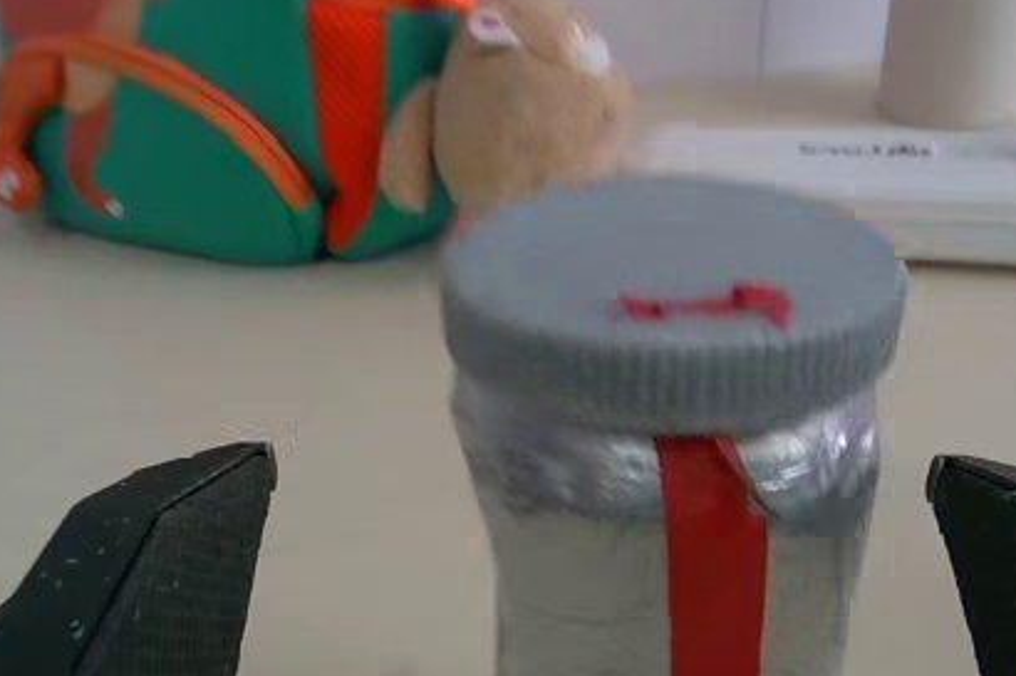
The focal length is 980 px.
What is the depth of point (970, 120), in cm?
49.7
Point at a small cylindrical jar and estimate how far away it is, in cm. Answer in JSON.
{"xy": [672, 345], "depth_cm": 7.6}
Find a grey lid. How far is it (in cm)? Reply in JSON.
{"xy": [541, 276], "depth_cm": 8.8}
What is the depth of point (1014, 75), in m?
0.488
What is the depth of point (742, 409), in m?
0.078
